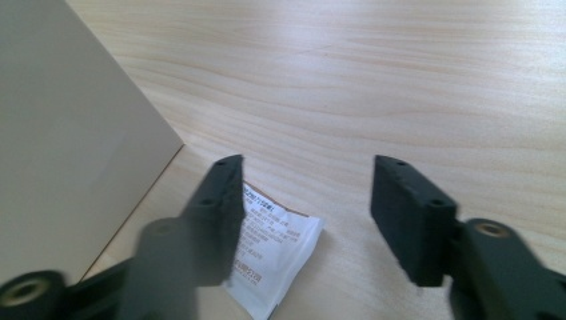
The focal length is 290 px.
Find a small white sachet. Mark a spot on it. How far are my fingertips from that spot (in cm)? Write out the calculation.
Where the fingertips would meet: at (305, 176), depth ≈ 11.2 cm
Small white sachet: at (274, 256), depth ≈ 12.8 cm
Forward = object depth − fingertip depth = 12.8 − 11.2 = 1.6 cm
Right of the fingertips ≈ -1.2 cm
Down from the fingertips ≈ 3.6 cm
Distance = √(forward² + right² + down²) = √(1.6² + (-1.2)² + 3.6²) = 4.1 cm
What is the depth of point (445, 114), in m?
0.15
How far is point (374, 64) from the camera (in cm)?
18.7
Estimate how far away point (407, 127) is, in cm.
15.5
